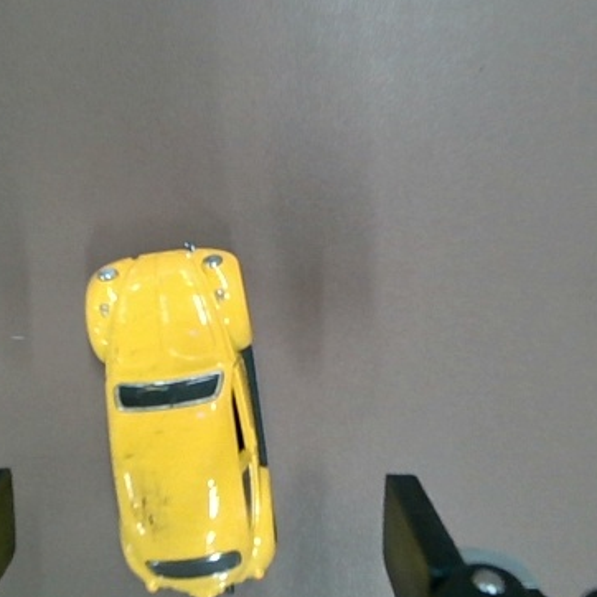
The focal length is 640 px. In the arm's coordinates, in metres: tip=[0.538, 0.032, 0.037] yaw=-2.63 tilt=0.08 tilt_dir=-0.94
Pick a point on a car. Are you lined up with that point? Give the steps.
Car: pixel (180, 414)
Where the gripper would land: (204, 487)
Offset right in the image ≈ -0.004 m
Offset up in the image ≈ 0.021 m
Image right, in the arm's axes = (cos(yaw), sin(yaw)) = (cos(-2.63), sin(-2.63)) = (-0.872, -0.490)
Image up, in the arm's axes = (-sin(yaw), cos(yaw)) = (0.490, -0.872)
Move = offset right * image right + offset up * image up = -0.004 * (-0.872, -0.490) + 0.021 * (0.490, -0.872) = (0.014, -0.016) m
Target = tip + move = (0.538, 0.032) + (0.014, -0.016) = (0.552, 0.016) m
Length of the move = sqrt(0.014^2 + (-0.016)^2) = 0.021 m
Lined up (within 0.02 m)? 0.021 >= 0.02, so no
